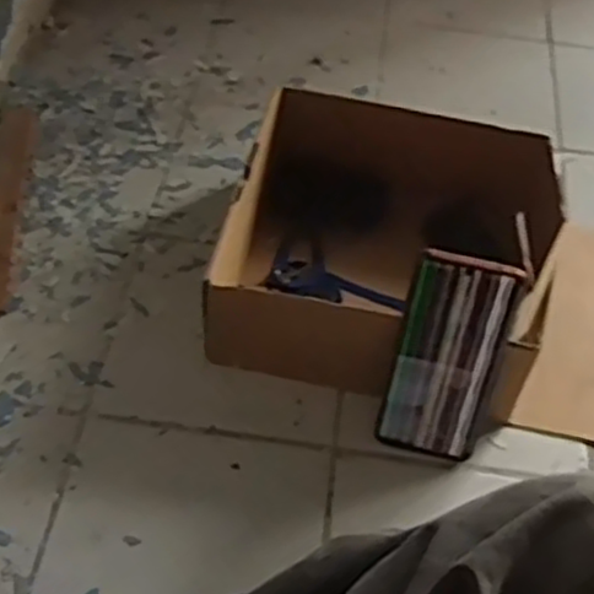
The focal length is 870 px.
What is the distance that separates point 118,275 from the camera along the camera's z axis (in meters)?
0.786

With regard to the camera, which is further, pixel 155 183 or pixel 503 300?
pixel 155 183

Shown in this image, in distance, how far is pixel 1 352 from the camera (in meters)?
0.726

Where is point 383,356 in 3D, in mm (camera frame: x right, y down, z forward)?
(67, 47, 672)

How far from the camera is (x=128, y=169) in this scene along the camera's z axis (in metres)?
0.871

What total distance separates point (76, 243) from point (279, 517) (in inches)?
13.06

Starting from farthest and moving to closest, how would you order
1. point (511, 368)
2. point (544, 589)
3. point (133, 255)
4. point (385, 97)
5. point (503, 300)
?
point (385, 97), point (133, 255), point (511, 368), point (503, 300), point (544, 589)

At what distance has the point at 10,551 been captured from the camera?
61.2cm

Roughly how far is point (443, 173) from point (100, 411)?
0.383 metres

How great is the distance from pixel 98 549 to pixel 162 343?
7.47 inches

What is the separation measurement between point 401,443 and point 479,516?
0.777 ft

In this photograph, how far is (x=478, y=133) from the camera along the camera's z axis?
801 millimetres

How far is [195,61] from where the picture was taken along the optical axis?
99.5 centimetres

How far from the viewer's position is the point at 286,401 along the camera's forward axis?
2.285 ft

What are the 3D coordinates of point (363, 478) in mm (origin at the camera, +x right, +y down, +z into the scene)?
(52, 140, 666)

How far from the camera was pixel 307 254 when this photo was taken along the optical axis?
811 mm

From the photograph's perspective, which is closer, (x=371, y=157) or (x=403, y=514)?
(x=403, y=514)

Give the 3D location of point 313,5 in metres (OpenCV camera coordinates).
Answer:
(0.020, -0.361, 1.086)

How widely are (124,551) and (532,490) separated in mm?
312

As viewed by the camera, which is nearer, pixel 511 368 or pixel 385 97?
pixel 511 368

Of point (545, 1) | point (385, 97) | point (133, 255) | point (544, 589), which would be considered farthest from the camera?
point (545, 1)

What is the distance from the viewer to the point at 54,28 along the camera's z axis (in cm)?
102.3

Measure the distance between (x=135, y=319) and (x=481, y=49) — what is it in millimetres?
571
